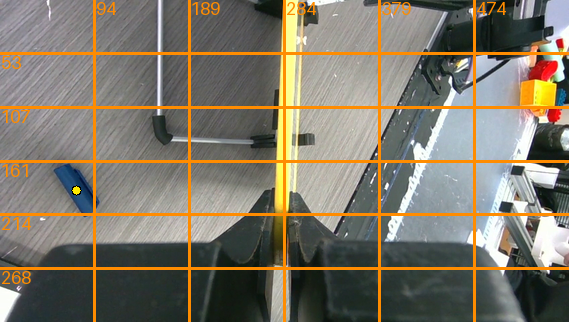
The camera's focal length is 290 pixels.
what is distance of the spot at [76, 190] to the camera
0.218 m
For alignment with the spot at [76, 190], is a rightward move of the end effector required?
no
